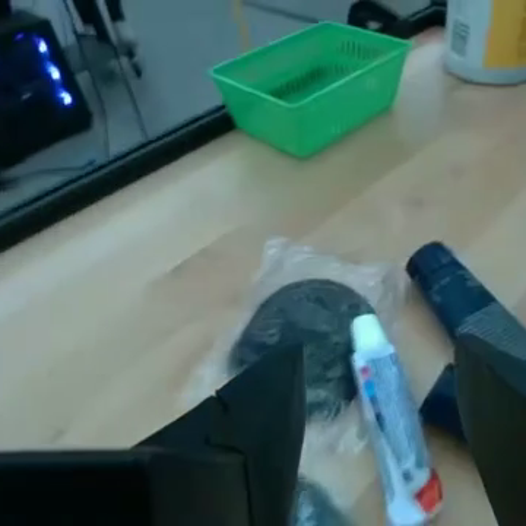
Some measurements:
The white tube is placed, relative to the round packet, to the right in this shot.
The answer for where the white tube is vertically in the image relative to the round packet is down.
